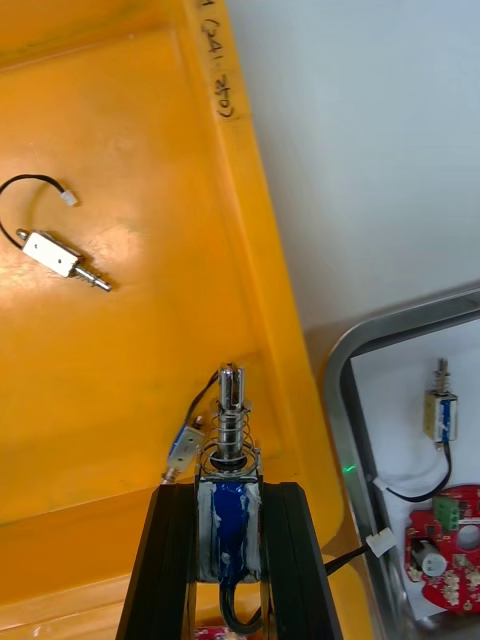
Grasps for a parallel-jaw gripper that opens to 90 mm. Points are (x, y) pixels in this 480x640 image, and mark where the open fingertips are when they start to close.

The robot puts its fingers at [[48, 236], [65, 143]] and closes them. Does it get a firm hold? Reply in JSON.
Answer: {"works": false, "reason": "blocked"}

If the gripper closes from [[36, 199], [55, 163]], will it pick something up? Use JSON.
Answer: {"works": true}

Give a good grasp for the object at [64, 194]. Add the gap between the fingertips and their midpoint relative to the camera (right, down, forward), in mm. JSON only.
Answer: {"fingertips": [[41, 207], [62, 161]], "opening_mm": 30, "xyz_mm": [-104, -73, 226]}

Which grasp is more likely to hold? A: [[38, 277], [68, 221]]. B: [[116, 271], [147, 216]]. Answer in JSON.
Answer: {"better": "A", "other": "misses"}

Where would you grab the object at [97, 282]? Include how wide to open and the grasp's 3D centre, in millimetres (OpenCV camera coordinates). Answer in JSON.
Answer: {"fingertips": [[60, 289], [90, 237]], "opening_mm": 36, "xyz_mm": [-92, -28, 233]}

